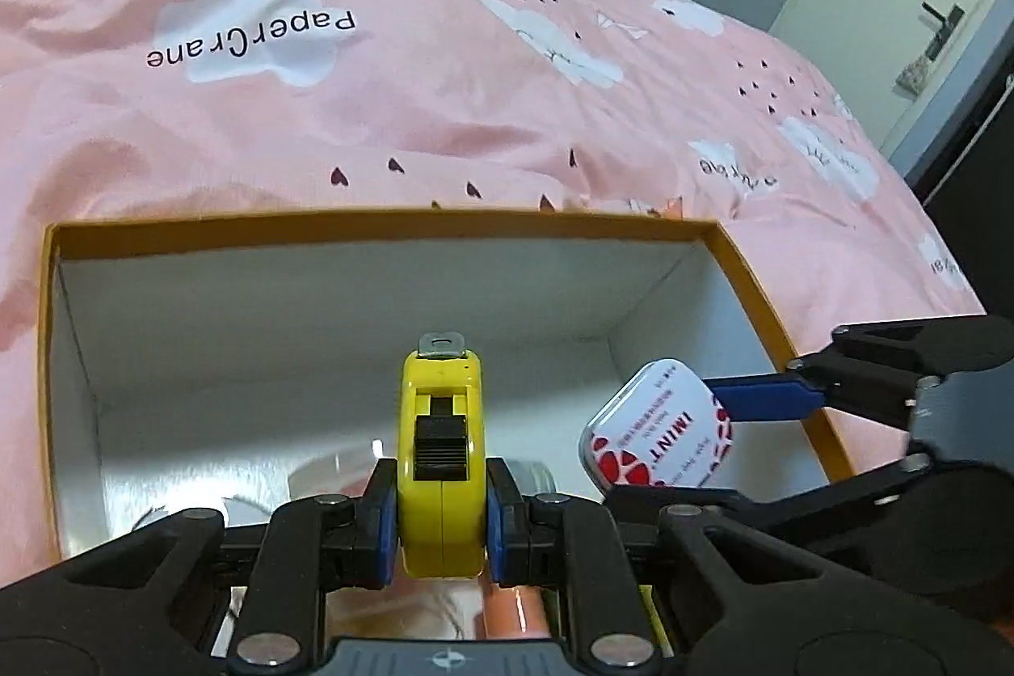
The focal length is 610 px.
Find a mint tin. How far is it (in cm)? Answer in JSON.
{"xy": [659, 437], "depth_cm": 20.1}
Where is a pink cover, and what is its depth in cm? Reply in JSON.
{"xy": [284, 73], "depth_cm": 43.5}
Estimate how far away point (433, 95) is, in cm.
43.4
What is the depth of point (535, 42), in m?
0.638
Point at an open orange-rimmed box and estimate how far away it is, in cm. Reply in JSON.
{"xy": [380, 227], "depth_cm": 20.4}
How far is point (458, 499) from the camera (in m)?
0.124
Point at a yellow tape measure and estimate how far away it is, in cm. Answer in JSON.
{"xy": [441, 437], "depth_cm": 13.0}
